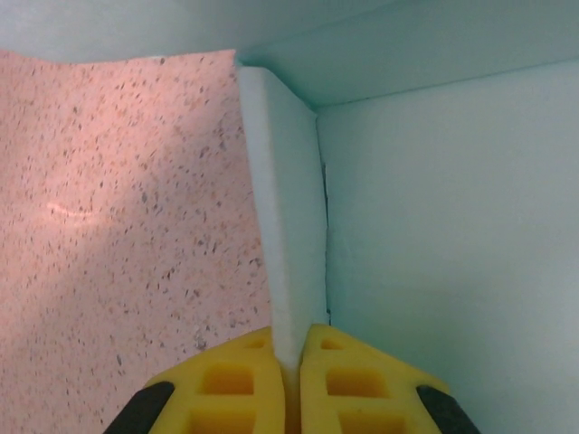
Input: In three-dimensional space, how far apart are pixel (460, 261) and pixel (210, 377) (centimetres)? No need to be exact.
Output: about 6 centimetres
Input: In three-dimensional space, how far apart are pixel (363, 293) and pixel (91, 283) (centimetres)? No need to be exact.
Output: about 16 centimetres
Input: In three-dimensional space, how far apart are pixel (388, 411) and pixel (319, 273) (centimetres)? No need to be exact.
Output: about 4 centimetres
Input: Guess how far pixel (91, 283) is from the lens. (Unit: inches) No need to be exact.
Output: about 8 inches
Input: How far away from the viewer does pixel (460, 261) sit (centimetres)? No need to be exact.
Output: about 9 centimetres
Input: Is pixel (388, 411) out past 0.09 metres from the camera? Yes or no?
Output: no
